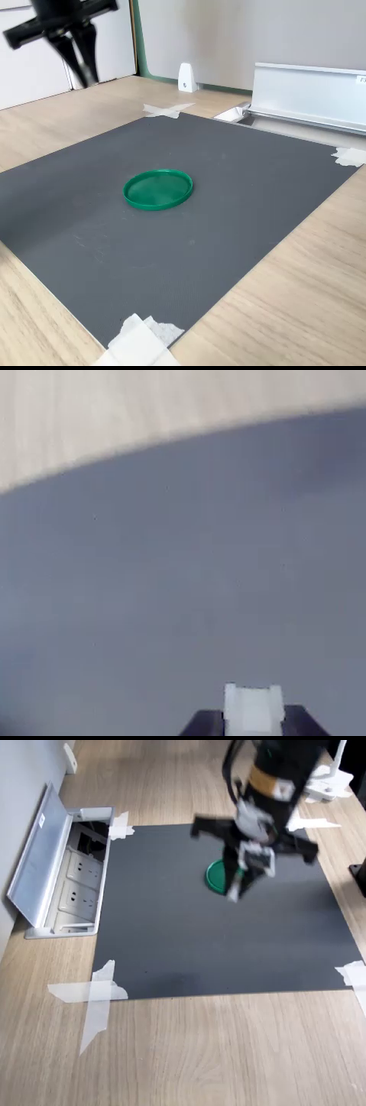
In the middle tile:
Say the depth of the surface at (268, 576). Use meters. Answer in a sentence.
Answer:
I'd estimate 0.198 m.
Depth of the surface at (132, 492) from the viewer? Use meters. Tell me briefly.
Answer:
Looks like 0.195 m.
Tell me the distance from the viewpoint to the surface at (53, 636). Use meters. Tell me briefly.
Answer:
Maybe 0.195 m.
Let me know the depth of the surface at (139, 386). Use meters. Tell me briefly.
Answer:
Approximately 0.194 m.
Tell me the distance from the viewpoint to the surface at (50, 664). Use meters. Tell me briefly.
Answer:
Looks like 0.195 m.
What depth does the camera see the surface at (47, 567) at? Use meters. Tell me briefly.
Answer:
Close to 0.194 m.
